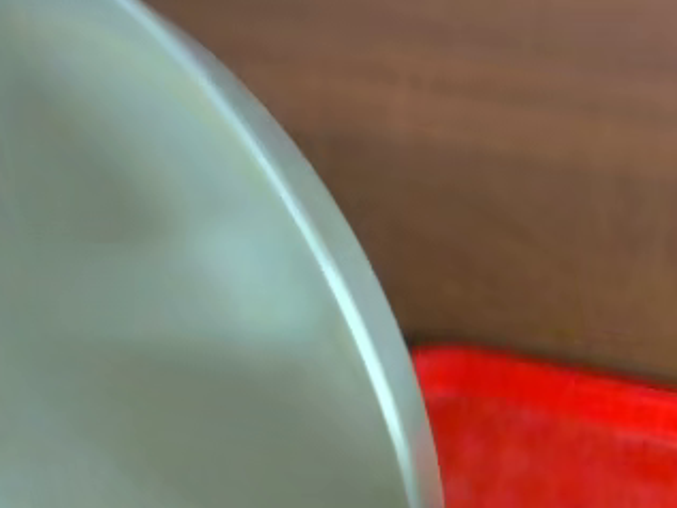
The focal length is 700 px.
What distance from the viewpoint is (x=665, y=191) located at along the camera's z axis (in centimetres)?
31.7

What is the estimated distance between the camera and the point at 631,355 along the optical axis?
0.279m

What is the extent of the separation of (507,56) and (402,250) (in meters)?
0.131

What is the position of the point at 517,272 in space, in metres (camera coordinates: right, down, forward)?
(0.082, 0.008, 0.307)

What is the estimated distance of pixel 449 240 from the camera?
32.0 cm

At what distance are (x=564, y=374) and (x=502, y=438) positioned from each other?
3.8 cm

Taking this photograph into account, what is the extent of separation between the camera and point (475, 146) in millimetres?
345

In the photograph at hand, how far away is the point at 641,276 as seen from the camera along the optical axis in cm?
29.7

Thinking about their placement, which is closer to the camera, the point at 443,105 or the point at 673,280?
the point at 673,280

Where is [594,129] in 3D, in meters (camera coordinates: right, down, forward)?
(0.129, -0.063, 0.340)

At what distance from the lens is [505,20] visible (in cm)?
38.3

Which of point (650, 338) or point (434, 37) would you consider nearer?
point (650, 338)

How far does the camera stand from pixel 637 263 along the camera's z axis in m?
0.300

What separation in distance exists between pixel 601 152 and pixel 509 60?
0.244 feet

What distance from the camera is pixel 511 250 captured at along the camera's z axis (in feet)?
1.025

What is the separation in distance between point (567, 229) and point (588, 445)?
102mm

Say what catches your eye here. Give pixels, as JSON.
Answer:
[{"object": "plate", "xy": [35, 346]}]

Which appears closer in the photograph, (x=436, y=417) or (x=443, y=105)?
(x=436, y=417)
